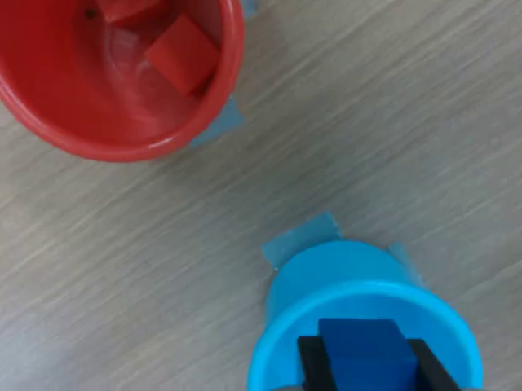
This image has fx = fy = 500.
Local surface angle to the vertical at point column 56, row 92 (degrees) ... 6°
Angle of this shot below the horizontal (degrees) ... 75°
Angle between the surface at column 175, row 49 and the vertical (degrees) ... 86°
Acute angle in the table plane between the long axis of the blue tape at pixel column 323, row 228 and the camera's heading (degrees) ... 62°
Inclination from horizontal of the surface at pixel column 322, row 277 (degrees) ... 81°
